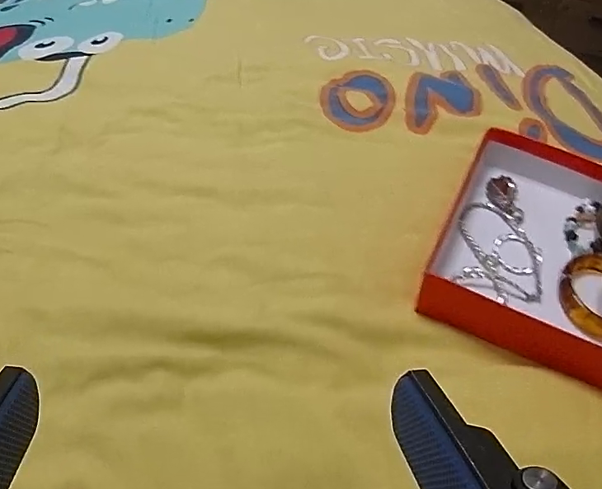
The range offset of pixel (361, 168) beyond pixel (184, 322) is 0.123 m.
The range offset of pixel (422, 70) beyond pixel (124, 237) is 0.208 m.
The range offset of pixel (240, 84) beyond pixel (227, 279) is 0.196 m.
The segment joining pixel (124, 237) and pixel (361, 168) has a length of 0.207 m.
Pixel (292, 430) is at a depth of 0.263 m.
The straight-line distance between pixel (227, 279) and pixel (184, 322) is 0.044 m.
